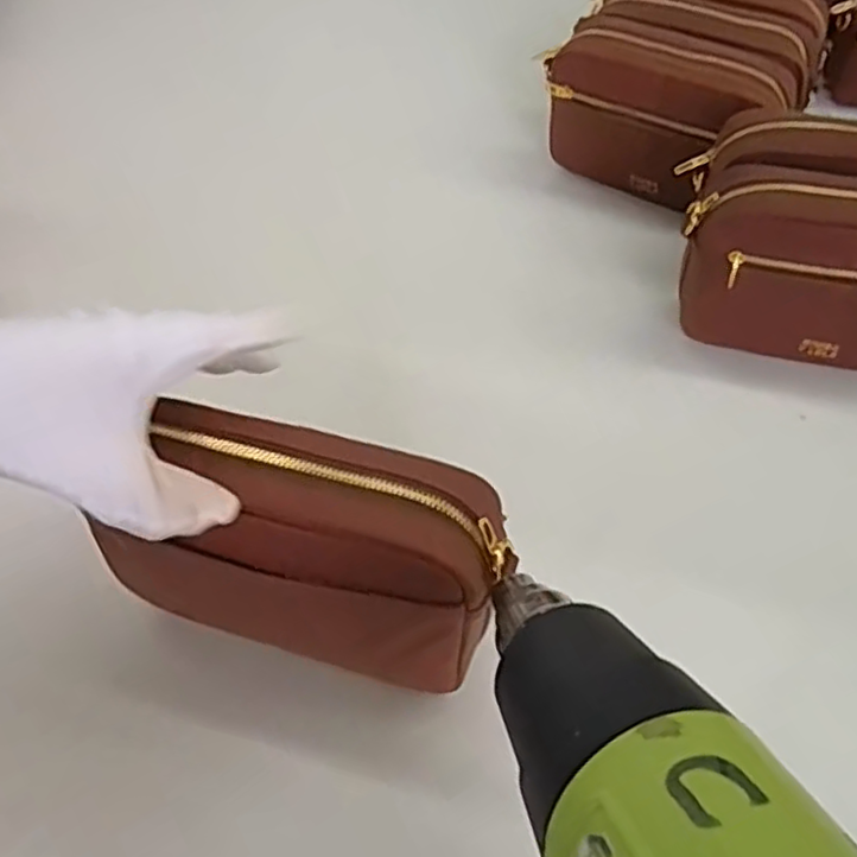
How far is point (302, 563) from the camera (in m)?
0.332
